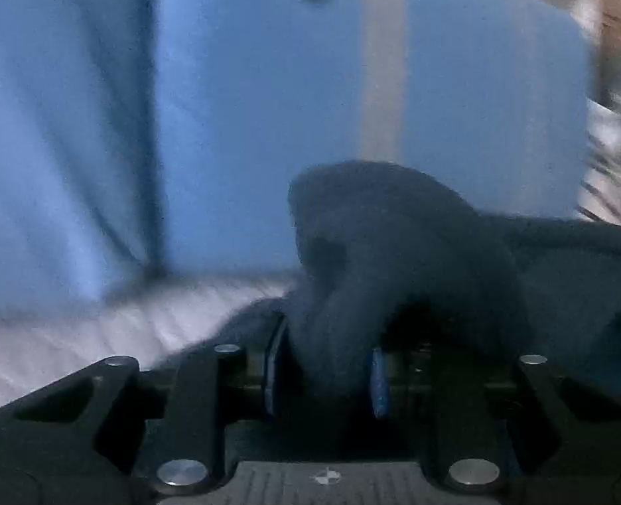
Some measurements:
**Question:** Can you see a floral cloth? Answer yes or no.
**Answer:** No

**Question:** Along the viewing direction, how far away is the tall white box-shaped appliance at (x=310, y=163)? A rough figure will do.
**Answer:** I'd need a view that shows the tall white box-shaped appliance, and this one doesn't.

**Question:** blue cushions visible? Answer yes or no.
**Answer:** Yes

